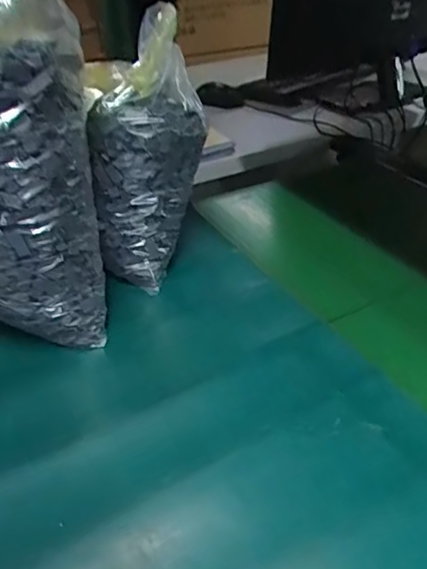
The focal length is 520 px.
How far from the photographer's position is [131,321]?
49.3cm

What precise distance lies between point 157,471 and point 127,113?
0.314m

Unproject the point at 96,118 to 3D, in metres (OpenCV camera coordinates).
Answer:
(-0.106, -0.151, 0.483)

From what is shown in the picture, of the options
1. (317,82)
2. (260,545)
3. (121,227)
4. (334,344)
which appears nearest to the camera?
(260,545)

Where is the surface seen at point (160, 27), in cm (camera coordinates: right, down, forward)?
(-4.7, -22.7, 47.3)

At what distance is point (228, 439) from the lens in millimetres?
376

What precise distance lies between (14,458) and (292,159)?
24.23 inches

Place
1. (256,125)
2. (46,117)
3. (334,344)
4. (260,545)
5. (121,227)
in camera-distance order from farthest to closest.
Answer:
(256,125) > (121,227) > (334,344) > (46,117) > (260,545)

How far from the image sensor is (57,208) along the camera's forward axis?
0.418 metres

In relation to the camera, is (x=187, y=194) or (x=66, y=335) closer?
(x=66, y=335)

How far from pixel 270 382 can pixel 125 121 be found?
26.9 cm

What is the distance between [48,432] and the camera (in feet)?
1.286

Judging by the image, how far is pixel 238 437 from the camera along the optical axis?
1.238 ft

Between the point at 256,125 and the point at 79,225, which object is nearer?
the point at 79,225

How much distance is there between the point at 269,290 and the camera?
1.687 ft

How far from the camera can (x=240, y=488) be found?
344 mm

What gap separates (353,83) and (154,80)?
612 millimetres

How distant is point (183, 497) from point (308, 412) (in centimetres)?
11.4

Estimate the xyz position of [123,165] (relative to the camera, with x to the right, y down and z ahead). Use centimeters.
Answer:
(-8.5, -11.2, 49.7)

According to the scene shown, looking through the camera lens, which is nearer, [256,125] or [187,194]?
[187,194]

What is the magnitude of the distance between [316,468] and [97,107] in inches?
14.51

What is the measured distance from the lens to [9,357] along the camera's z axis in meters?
0.449

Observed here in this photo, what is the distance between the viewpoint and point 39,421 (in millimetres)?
400
